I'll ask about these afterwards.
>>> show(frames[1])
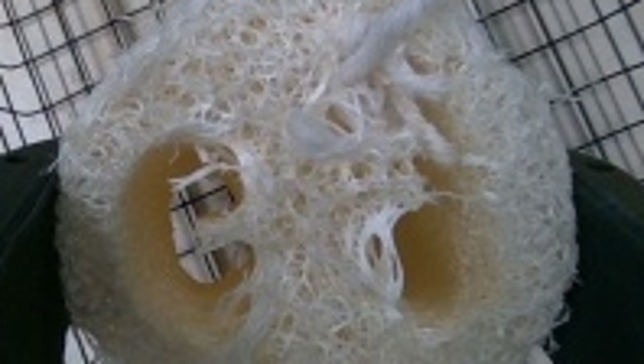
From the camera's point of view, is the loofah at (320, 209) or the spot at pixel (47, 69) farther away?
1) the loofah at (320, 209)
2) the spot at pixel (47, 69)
2) the spot at pixel (47, 69)
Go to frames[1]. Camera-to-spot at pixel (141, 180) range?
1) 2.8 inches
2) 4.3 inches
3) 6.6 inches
1) 2.8 inches
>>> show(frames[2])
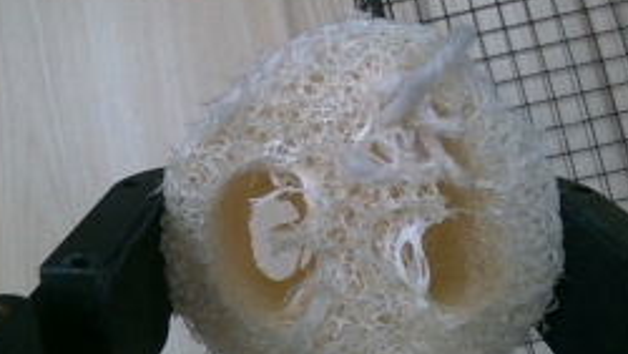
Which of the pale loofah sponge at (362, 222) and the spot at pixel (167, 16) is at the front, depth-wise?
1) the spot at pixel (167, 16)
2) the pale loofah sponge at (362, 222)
2) the pale loofah sponge at (362, 222)
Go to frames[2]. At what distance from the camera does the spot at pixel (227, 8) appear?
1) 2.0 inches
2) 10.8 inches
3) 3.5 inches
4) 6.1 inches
2) 10.8 inches
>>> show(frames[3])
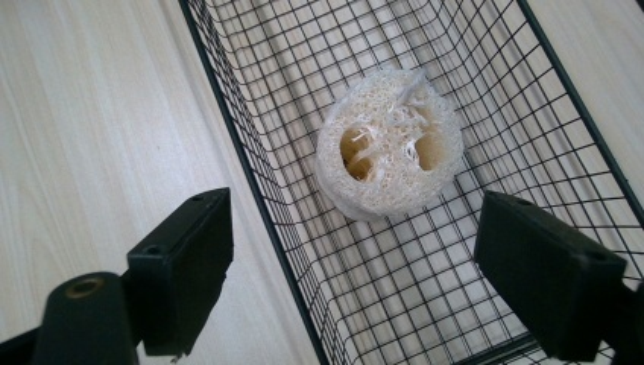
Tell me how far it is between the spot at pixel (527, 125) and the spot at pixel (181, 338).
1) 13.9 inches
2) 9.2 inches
2) 9.2 inches
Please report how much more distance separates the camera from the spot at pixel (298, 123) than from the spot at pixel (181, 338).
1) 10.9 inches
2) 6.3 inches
2) 6.3 inches
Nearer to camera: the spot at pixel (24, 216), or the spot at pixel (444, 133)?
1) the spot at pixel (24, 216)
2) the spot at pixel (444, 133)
2) the spot at pixel (444, 133)
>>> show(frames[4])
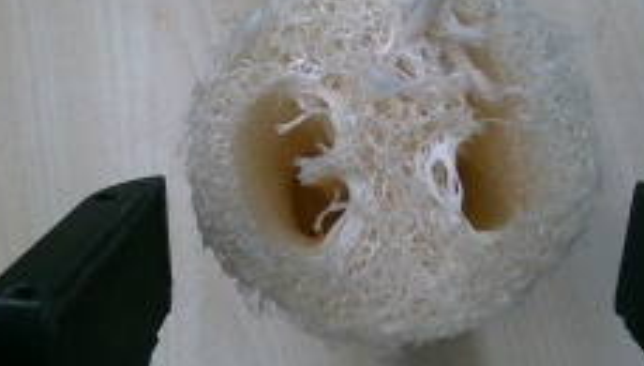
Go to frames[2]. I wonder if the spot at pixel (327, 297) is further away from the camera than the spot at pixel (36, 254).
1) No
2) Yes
1) No
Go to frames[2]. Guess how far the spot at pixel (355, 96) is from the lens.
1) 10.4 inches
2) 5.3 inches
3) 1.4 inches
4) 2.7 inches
4) 2.7 inches
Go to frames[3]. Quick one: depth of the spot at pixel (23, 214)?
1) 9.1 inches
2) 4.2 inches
1) 9.1 inches
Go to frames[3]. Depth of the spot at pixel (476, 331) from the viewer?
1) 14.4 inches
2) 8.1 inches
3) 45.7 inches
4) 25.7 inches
2) 8.1 inches
